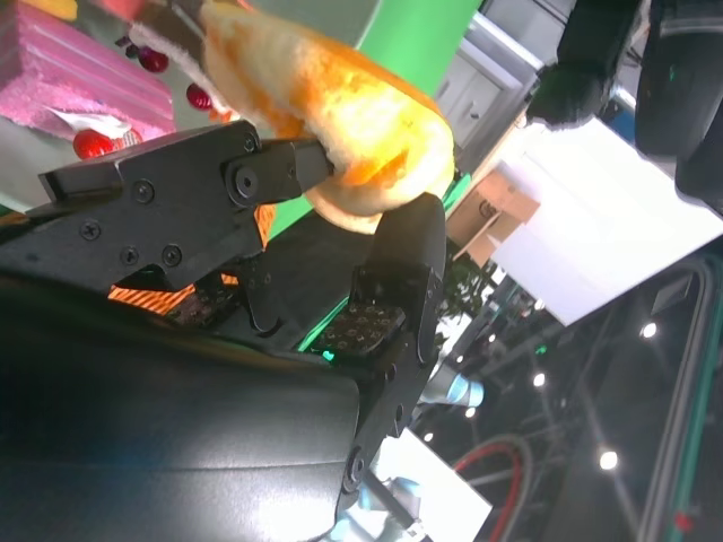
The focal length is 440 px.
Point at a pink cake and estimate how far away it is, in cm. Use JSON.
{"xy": [68, 80], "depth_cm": 15.8}
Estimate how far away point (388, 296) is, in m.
0.15
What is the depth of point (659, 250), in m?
2.33
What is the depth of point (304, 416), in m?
0.09
